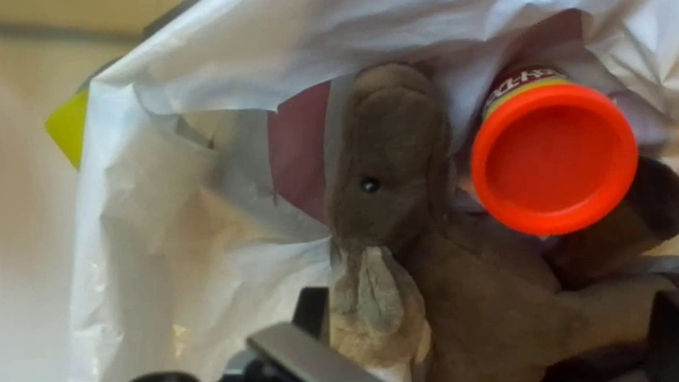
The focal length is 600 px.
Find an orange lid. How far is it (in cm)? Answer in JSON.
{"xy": [553, 159], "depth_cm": 19.0}
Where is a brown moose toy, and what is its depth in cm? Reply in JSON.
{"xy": [489, 304], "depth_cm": 22.5}
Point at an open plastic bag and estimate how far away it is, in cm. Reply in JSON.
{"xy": [131, 256], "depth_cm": 18.8}
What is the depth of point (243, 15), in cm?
17.2
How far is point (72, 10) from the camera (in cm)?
23.0
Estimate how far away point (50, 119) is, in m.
0.218
